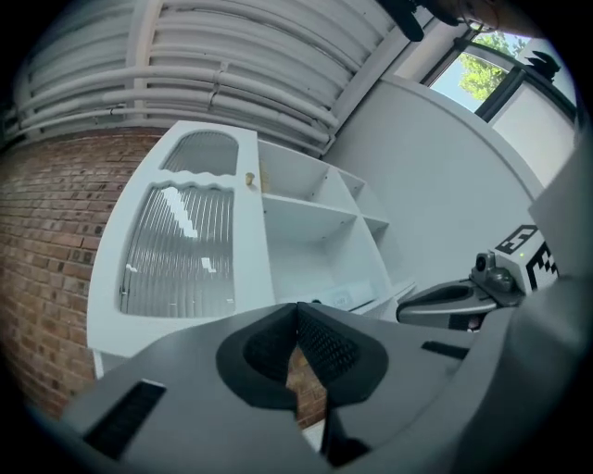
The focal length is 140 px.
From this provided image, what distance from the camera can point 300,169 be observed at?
0.692 meters

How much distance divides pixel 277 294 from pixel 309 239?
0.292 meters

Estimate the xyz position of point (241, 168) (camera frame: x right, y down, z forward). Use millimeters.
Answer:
(-149, -175, 339)

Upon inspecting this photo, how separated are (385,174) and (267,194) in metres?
0.971

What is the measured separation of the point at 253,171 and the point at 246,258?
0.801 feet

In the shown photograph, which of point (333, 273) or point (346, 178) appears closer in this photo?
point (333, 273)

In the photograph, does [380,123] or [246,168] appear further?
[380,123]

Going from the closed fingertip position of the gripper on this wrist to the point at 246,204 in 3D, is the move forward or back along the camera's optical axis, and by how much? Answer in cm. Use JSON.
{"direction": "forward", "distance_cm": 18.0}

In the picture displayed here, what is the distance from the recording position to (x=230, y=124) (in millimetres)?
920

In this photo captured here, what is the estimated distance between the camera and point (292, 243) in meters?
0.643

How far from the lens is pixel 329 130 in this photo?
1.180 meters

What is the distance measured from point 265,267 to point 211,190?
0.210 m

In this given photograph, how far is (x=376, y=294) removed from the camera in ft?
1.245

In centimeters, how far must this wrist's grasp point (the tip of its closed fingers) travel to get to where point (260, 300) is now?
13.0

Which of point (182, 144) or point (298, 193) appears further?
point (298, 193)

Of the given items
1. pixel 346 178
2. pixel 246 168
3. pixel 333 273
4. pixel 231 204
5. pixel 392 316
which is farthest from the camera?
pixel 346 178

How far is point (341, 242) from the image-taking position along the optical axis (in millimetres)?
620

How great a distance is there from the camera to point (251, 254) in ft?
0.789

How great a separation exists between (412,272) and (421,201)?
1.453 feet

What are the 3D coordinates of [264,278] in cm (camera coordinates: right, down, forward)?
(-5.6, 7.7, 22.9)

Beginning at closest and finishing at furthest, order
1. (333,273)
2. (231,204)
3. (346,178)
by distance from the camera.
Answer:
(231,204)
(333,273)
(346,178)

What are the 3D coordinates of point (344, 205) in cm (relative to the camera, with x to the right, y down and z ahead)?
(21.9, -12.7, 62.4)

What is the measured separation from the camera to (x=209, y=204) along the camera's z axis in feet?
0.858

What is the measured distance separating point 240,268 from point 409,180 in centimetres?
107.1

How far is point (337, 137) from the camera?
135.8cm

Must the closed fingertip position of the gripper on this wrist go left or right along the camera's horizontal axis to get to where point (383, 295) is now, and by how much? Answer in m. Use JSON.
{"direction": "right", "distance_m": 0.273}

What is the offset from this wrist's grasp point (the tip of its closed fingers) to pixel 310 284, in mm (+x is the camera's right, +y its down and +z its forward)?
(52, 170, 473)
